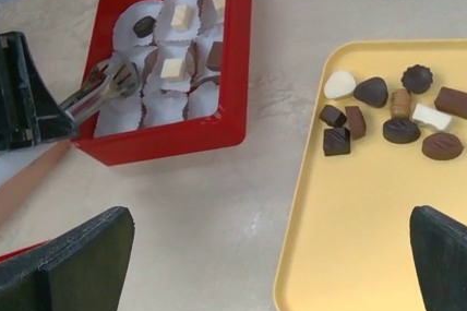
If the camera pans left, will the yellow tray seen at <345, 290> drift toward the middle of the frame?
A. yes B. no

B.

Sliding the yellow tray seen at <345, 290> straight sideways out of the frame, which way is the longer trip, left or right?
A. left B. right

A.

